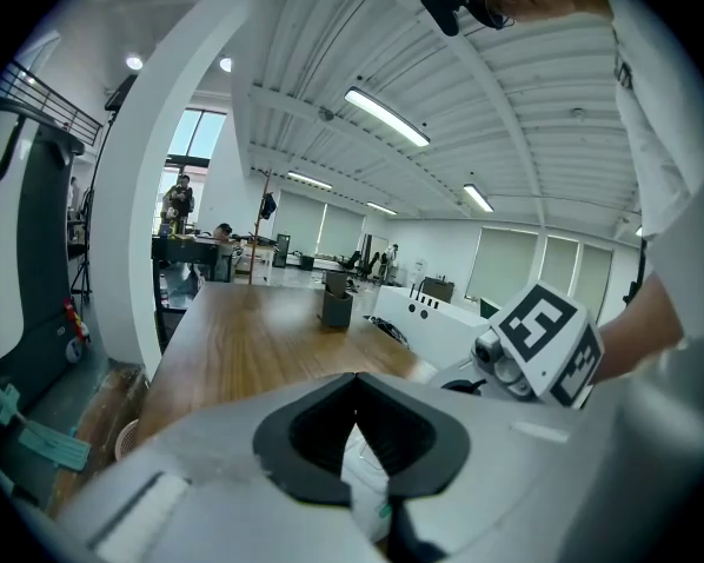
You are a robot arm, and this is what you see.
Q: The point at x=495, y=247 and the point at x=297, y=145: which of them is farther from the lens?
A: The point at x=495, y=247
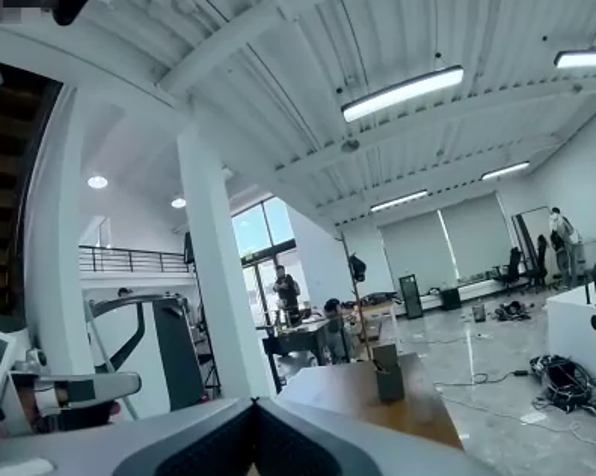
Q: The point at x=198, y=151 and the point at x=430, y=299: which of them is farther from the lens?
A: The point at x=430, y=299
